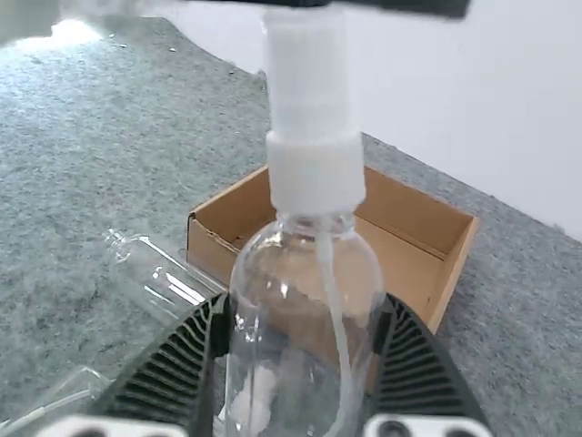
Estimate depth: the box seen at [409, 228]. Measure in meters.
I'd say 0.346 meters.
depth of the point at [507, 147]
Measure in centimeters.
Depth: 41.9 centimeters.
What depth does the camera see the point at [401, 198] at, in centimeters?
33.6 centimeters.
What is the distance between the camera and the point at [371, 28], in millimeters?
The point at [371, 28] sits about 459 millimeters away.
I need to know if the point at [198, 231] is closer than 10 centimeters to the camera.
No
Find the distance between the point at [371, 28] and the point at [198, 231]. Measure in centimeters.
Straight line: 33.5 centimeters.
